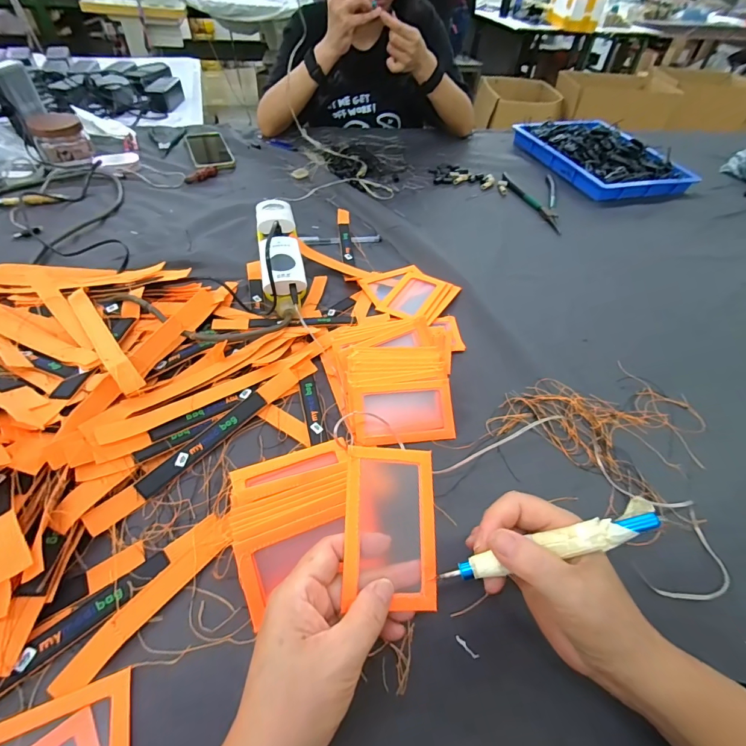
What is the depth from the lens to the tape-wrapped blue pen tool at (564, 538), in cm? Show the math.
Edges: (439, 579), (653, 504)
True size across the line of sight ≈ 14.3 cm
Size in the image = √((653 − 439)² + (579 − 504)²) = 227 px
Focal length ≈ 380 px
Depth = focal length × true size ÷ size in the image = 380 × 14.3 ÷ 227 = 23.9 cm
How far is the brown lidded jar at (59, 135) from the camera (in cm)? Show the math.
Edges: (26, 120), (93, 156)
True size across the line of sight ≈ 14.7 cm
Size in the image = √((93 − 26)² + (156 − 120)²) = 76 px
Depth = focal length × true size ÷ size in the image = 380 × 14.7 ÷ 76 = 73.5 cm
